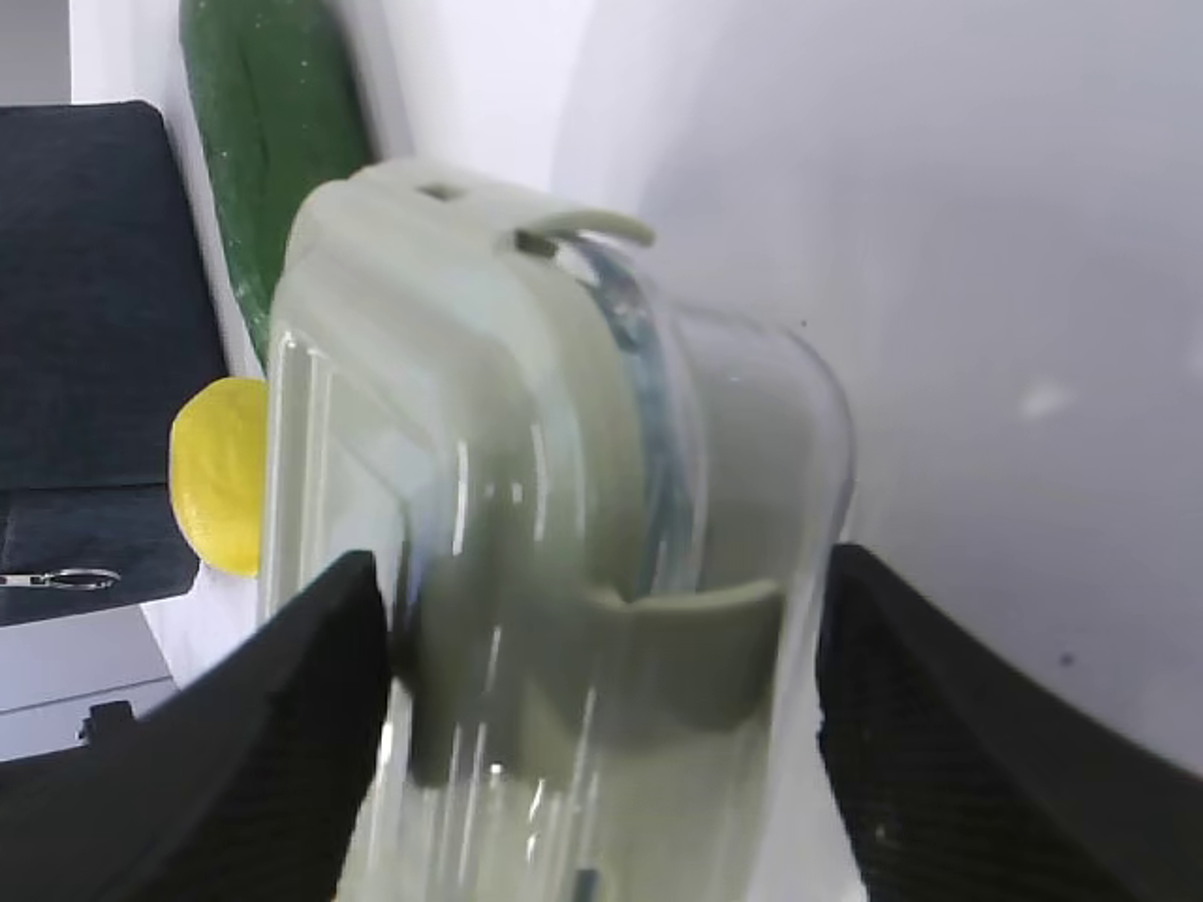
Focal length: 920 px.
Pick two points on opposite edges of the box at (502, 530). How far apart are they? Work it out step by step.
Real size: about 9.3 cm
Opposite edges: (265, 530), (839, 530)
Size in pixels = 839 - 265 = 574 px
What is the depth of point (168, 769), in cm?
7.3
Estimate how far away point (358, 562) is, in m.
0.11
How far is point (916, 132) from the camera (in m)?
0.12
